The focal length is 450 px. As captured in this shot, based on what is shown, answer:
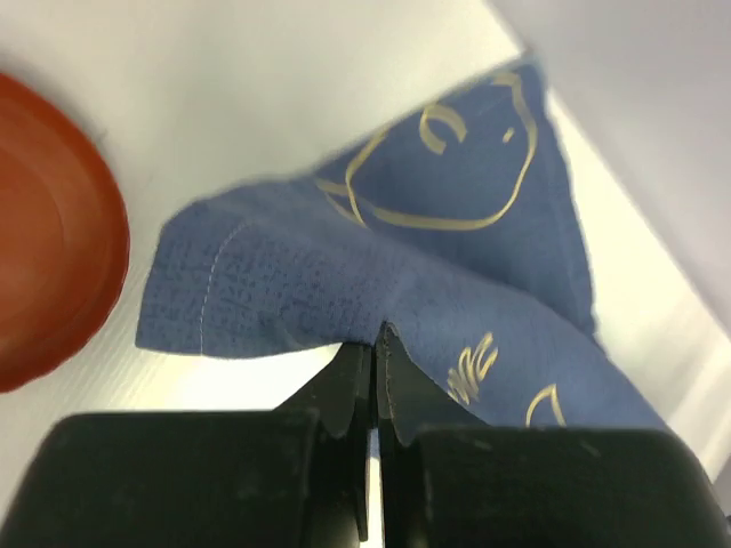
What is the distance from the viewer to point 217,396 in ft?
0.986

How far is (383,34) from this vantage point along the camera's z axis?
29.0 centimetres

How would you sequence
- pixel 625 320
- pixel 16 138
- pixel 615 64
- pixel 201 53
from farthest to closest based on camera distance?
pixel 625 320 > pixel 615 64 > pixel 201 53 > pixel 16 138

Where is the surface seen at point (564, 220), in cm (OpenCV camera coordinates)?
(17.4, -4.9, 39.9)

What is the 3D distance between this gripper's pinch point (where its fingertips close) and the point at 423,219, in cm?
19.8

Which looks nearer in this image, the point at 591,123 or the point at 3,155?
the point at 3,155

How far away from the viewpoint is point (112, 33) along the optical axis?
0.229 metres

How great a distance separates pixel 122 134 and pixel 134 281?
84mm

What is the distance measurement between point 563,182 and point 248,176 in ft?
0.882

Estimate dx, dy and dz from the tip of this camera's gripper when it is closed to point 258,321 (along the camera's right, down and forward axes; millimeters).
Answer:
(-35, -5, -14)

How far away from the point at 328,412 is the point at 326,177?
23.6cm

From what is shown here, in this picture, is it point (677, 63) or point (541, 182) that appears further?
point (541, 182)

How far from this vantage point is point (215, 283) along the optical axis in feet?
0.432

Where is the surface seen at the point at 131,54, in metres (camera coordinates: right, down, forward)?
(-0.128, -0.118, 0.235)

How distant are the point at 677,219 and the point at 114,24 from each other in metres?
0.498

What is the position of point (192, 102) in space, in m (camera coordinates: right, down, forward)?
(-0.102, -0.099, 0.253)

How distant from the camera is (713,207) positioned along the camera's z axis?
15.50 inches

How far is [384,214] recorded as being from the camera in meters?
0.318

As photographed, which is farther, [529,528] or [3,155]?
[3,155]

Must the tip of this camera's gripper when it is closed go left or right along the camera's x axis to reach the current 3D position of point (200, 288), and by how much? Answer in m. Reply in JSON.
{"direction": "left", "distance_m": 0.052}

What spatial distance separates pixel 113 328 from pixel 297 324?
0.185 m

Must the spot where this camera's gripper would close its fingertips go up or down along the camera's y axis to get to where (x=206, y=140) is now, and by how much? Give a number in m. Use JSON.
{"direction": "up", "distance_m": 0.098}

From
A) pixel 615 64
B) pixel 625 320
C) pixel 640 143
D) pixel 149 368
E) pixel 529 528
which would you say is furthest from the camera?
pixel 625 320

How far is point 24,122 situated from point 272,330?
187 mm

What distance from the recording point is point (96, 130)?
0.237 m

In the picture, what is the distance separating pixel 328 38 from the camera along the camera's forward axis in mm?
276

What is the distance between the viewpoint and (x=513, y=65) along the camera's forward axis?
1.107 ft
